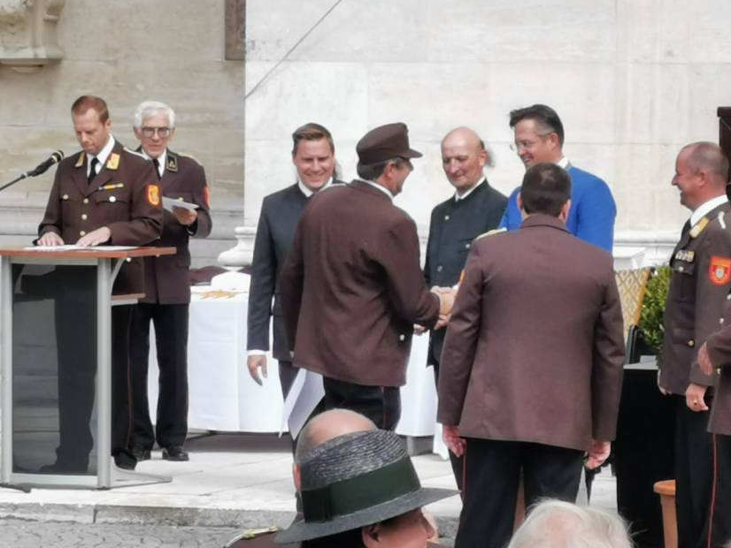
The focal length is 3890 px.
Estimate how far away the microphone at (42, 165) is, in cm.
1873.7
